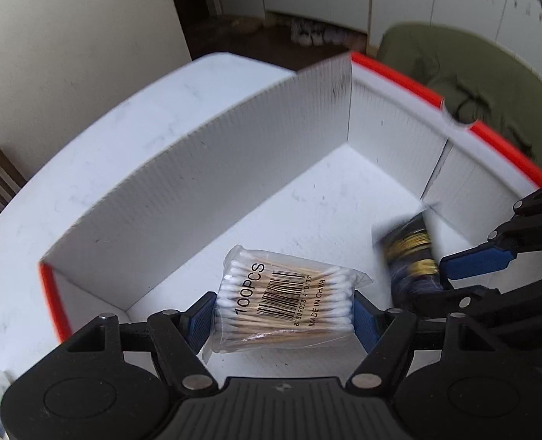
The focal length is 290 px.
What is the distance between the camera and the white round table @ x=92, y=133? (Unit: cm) ~36.8 cm
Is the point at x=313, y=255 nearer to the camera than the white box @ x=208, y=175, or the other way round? the white box @ x=208, y=175
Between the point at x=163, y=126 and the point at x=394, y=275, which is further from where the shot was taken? the point at x=163, y=126
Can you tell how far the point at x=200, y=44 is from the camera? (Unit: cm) ~213.1 cm
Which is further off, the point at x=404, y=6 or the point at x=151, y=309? the point at x=404, y=6
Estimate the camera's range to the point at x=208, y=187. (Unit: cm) ~20.3 cm
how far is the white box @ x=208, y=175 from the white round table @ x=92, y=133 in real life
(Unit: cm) ~30.6 cm
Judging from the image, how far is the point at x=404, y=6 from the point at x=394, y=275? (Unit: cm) ~181.4 cm
